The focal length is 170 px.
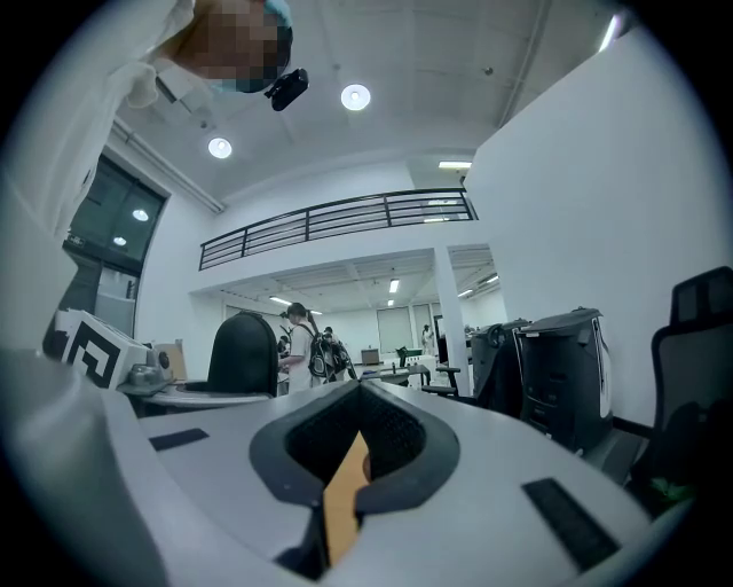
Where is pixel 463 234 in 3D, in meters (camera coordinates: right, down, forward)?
(1.551, -0.932, 2.499)

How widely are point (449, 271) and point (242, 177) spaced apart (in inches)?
200.78

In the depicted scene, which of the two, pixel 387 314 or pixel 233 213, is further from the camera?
pixel 387 314

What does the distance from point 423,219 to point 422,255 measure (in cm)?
78.0

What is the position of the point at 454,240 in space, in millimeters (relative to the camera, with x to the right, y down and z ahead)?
(1372, -821, 2492)

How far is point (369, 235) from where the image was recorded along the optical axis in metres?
2.65

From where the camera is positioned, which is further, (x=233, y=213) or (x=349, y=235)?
(x=233, y=213)

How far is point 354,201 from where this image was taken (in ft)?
10.00

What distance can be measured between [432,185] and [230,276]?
214.22 inches

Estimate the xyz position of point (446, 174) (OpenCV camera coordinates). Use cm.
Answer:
(221.2, -327.9, 404.0)

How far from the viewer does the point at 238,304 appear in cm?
424.6

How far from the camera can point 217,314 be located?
12.077 feet

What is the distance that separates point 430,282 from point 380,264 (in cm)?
192.4

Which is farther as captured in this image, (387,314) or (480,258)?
(387,314)

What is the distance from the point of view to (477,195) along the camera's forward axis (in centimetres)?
246.9

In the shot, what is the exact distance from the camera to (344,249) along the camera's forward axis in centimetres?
264.1

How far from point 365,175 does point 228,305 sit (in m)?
4.81

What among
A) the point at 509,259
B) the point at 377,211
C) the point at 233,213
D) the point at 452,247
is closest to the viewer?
the point at 509,259

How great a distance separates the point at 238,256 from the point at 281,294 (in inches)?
58.65

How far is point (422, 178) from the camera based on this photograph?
13.500 feet

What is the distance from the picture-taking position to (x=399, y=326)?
613.1cm

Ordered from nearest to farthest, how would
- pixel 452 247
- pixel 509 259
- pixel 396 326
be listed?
1. pixel 509 259
2. pixel 452 247
3. pixel 396 326

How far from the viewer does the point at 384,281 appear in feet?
13.46
